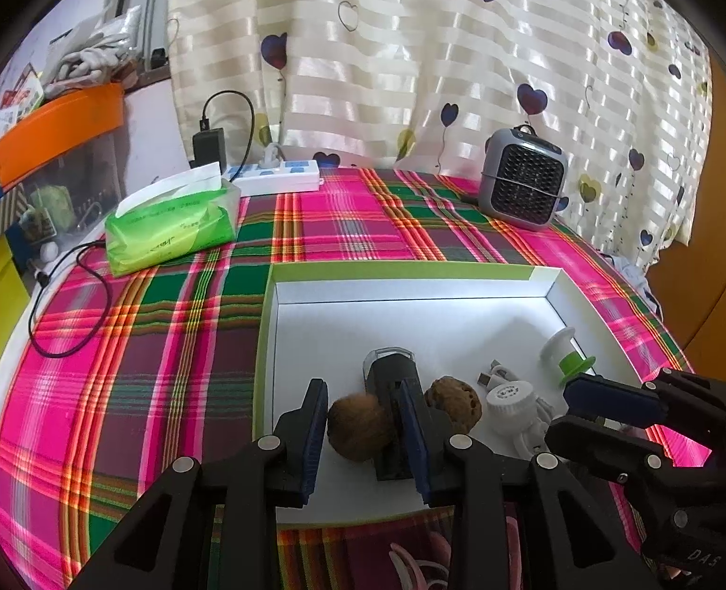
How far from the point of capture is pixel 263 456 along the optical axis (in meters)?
0.07

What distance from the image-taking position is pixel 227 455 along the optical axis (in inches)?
4.55

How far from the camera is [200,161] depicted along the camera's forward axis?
0.32m

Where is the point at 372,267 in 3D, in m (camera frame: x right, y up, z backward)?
(0.006, 0.018, -0.187)

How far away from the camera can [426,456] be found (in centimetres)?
7.1

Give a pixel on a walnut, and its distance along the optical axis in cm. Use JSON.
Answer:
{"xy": [360, 433], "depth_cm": 9.9}

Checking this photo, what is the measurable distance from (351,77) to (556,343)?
42.8 centimetres

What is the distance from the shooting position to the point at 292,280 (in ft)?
0.61

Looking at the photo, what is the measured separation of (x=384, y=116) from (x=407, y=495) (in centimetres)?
48.4

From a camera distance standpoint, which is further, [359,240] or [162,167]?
[162,167]

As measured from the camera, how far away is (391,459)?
0.353 ft

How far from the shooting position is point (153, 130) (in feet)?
1.10

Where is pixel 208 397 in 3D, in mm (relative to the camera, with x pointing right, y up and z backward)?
(-87, -56, -138)

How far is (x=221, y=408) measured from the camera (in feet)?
0.44

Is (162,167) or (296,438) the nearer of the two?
(296,438)

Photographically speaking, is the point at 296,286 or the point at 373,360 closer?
the point at 373,360

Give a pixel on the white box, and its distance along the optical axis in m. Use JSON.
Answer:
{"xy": [410, 299], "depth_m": 0.211}

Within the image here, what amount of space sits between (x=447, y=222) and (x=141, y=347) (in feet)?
1.10

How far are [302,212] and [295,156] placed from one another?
7.18 inches
